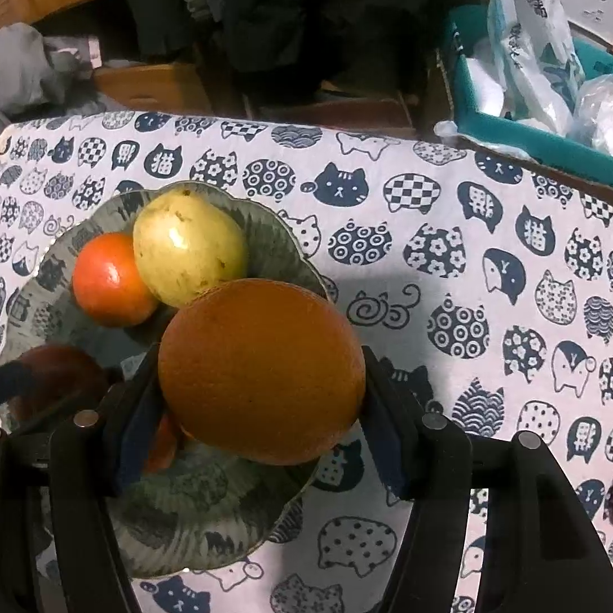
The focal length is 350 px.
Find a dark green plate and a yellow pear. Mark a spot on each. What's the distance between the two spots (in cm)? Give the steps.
Dark green plate: pixel (195, 521), depth ≈ 17.2 cm
Yellow pear: pixel (190, 247), depth ≈ 17.4 cm
Offset across the image ≈ 17.0 cm
Depth offset = 17.4 − 17.2 = 0.2 cm
Distance = √(offset across the image² + depth offset²) = √(17.0² + 0.2²) = 17.0 cm
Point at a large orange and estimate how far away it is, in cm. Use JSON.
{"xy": [259, 370], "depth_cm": 8.3}
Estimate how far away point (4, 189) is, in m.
0.34
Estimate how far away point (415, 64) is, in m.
0.45
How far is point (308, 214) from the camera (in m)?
0.24
